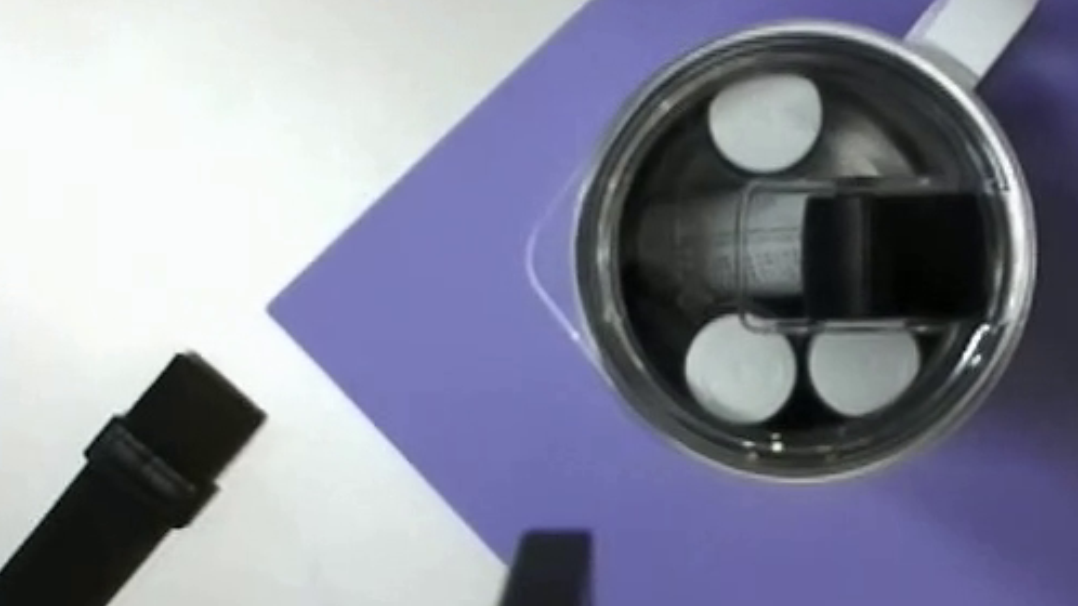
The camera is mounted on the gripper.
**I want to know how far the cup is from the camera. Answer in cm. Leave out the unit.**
29.9

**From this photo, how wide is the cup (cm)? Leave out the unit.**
8.4

